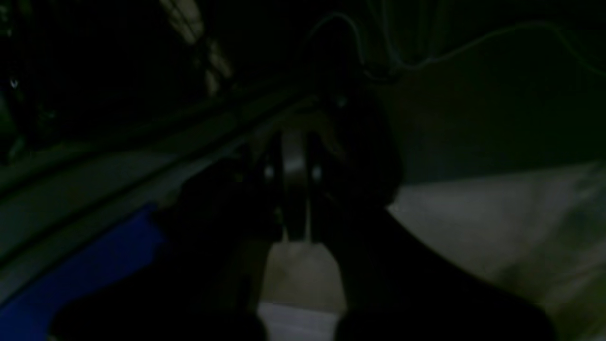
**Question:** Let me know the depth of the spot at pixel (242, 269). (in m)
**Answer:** It's about 0.070 metres away.

